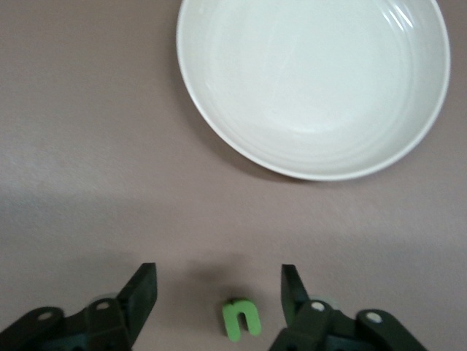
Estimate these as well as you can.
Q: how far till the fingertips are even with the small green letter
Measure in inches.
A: 0.9
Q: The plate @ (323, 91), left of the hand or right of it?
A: right
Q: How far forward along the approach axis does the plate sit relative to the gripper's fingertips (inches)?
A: 2.7
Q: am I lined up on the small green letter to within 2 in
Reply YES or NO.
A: YES
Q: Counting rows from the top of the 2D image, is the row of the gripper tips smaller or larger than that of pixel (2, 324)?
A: smaller
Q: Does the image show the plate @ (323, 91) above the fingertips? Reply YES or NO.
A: YES
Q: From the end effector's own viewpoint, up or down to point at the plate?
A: up
